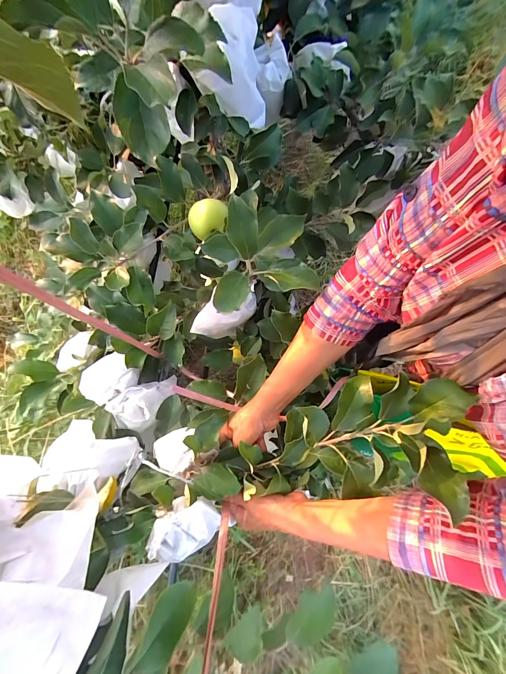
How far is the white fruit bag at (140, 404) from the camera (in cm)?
52.9
